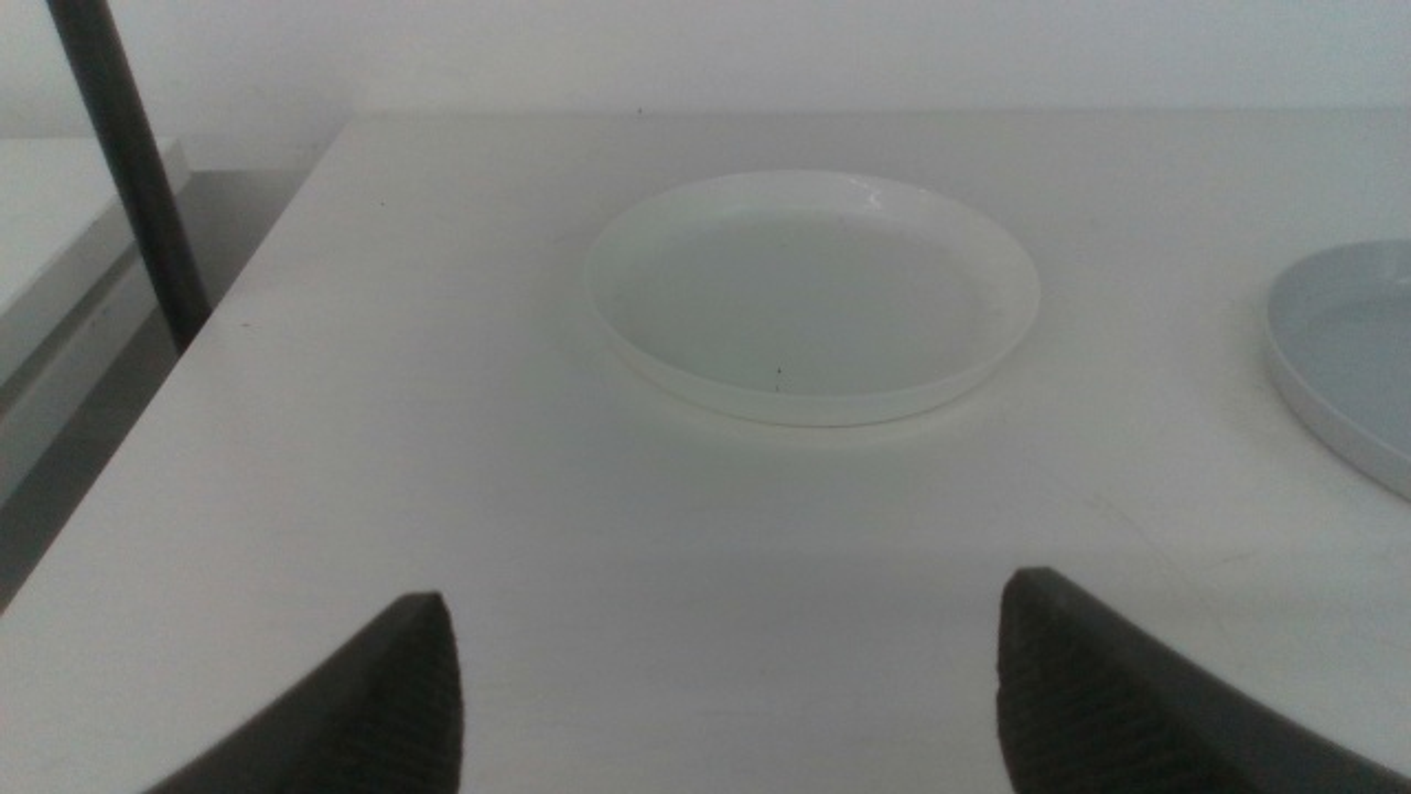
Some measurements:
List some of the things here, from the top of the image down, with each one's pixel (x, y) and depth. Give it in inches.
- black metal pole: [98, 76], 14.0 in
- white round tray: [792, 298], 16.5 in
- gray round tray: [1339, 320], 15.8 in

